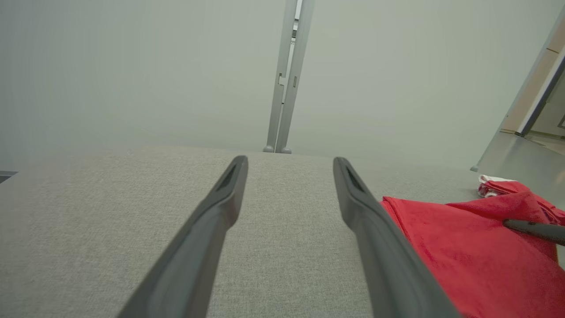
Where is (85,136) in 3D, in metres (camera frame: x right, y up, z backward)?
(-0.664, 0.053, -0.707)

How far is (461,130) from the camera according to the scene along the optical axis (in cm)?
90.4

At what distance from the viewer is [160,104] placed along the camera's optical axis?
2.297 ft

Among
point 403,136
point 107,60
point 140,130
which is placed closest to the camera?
point 107,60

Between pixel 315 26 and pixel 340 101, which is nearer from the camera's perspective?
pixel 315 26

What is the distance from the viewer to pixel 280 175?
396 millimetres

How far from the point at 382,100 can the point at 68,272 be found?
2.925ft

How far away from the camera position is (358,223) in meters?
0.08

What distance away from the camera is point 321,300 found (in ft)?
0.69

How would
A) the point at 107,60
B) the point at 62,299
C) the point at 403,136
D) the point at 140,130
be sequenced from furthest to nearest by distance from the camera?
the point at 403,136, the point at 140,130, the point at 107,60, the point at 62,299

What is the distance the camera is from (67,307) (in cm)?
17.0

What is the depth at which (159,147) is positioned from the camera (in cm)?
43.9

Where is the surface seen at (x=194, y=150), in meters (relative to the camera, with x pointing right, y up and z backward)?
(-0.181, 0.004, -0.445)

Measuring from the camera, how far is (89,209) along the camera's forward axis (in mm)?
264

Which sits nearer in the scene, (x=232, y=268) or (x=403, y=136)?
(x=232, y=268)

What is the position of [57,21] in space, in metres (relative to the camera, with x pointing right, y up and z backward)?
(-0.624, 0.364, -0.555)

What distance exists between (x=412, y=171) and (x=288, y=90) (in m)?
0.45

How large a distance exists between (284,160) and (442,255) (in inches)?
12.04

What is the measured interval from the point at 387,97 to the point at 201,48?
663mm

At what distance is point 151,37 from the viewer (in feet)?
2.01

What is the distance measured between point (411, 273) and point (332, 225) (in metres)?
0.25

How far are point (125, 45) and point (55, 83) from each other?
25.6 cm

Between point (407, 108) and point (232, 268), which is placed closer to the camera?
point (232, 268)
